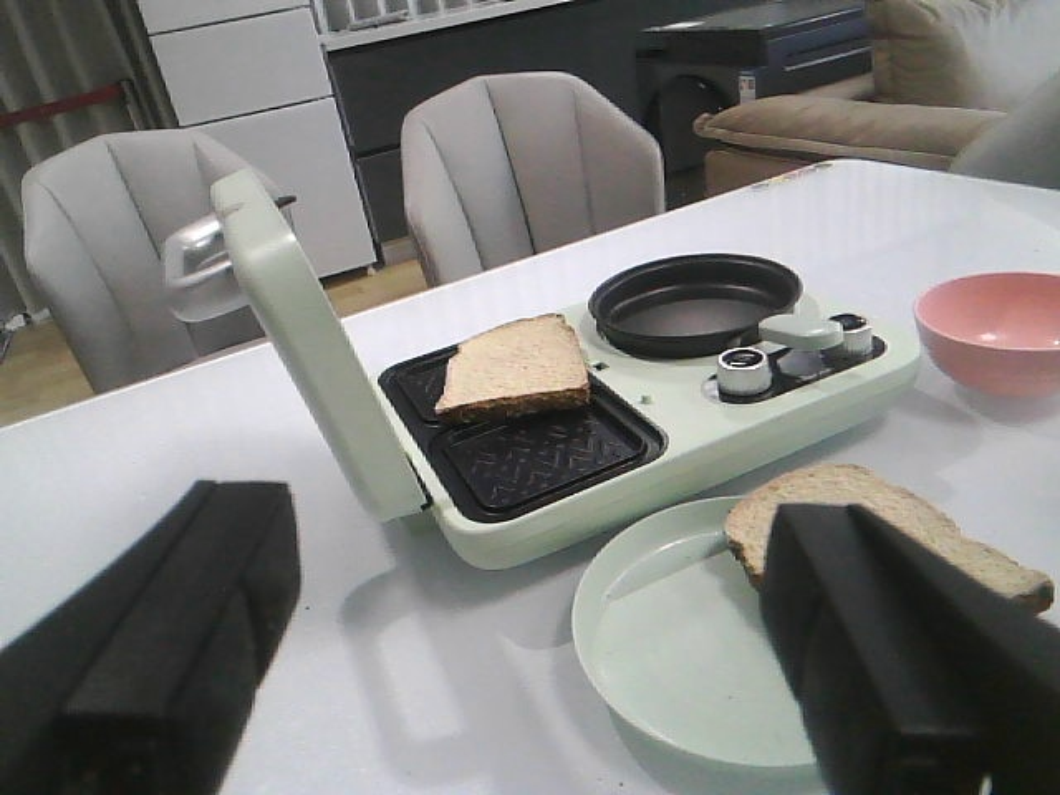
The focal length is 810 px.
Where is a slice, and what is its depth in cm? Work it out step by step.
Pixel: (524, 365)
Opposite edges: (446, 378), (582, 357)
Size in the image = sqrt((582 - 446)^2 + (378 - 357)^2) = 138 px
Real size ≈ 10.1 cm
Distance = focal length * real size / size in the image = 810 * 10.1 / 138 = 59.3 cm
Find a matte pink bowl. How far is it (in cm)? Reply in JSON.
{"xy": [987, 327], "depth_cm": 62.7}
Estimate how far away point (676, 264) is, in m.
0.715
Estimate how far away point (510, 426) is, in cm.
54.7
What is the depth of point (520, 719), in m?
0.406
